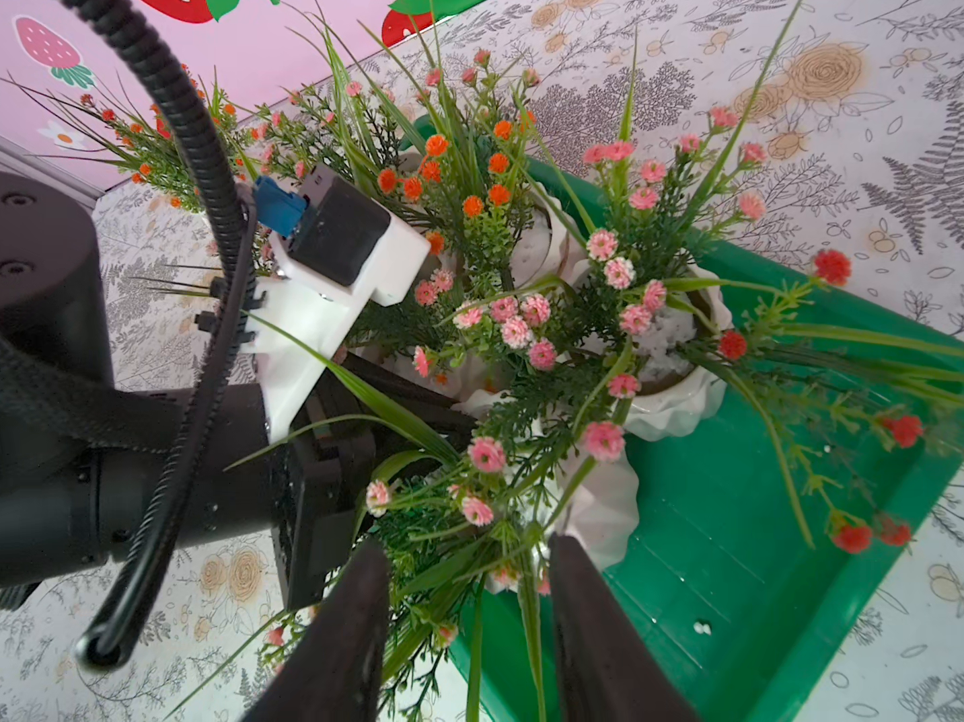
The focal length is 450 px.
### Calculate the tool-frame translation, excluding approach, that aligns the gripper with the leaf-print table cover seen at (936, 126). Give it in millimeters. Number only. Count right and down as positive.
276, -60

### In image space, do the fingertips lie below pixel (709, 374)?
yes

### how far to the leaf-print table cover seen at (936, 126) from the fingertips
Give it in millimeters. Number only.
360

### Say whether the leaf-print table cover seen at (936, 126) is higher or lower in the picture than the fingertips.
higher

